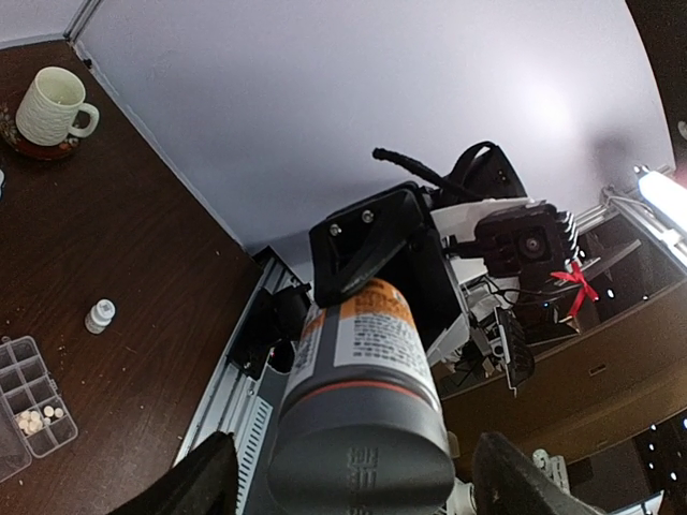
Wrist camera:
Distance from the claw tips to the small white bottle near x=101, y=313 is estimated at 40.6 centimetres.
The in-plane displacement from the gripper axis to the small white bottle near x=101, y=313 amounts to 30.7 centimetres left and 11.2 centimetres down.
